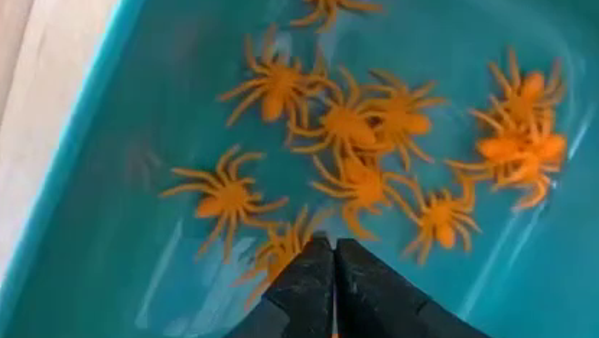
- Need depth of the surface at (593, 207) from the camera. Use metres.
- About 0.146 metres from the camera.
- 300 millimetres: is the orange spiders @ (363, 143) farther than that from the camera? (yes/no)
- No
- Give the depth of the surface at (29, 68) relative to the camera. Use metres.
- Its depth is about 0.125 metres.
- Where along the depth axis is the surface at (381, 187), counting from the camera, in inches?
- Close to 5.6 inches.
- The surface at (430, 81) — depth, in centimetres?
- The depth is 14.2 centimetres.
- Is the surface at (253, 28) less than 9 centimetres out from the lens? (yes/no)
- No
